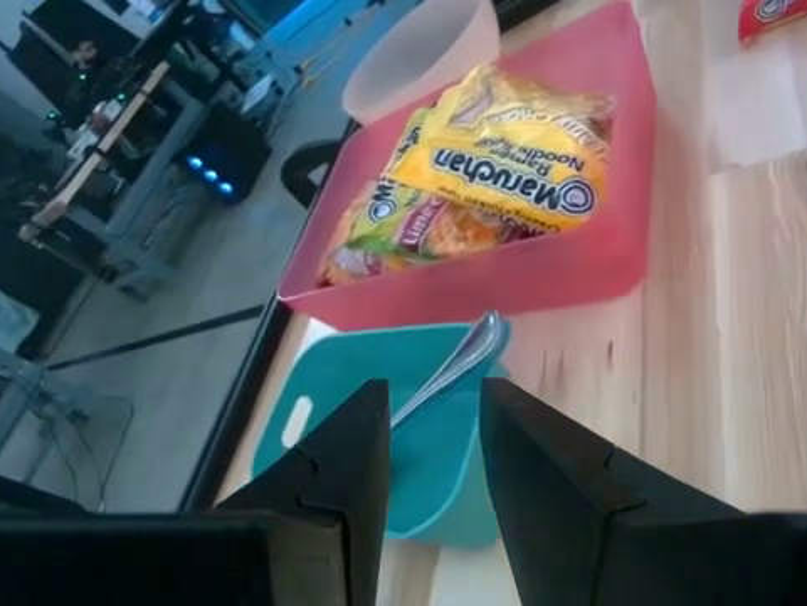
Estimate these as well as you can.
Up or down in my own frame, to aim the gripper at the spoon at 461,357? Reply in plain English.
For pointing at the spoon at 461,357, the required vertical shift in the end effector's frame is down.

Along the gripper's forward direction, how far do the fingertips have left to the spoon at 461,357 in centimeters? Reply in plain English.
Moving straight along its axis, the tool tip reaches the level of the spoon at 461,357 after 13.0 centimeters.

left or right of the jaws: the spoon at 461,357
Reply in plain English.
In the photo, the spoon at 461,357 is found to the right of the gripper.

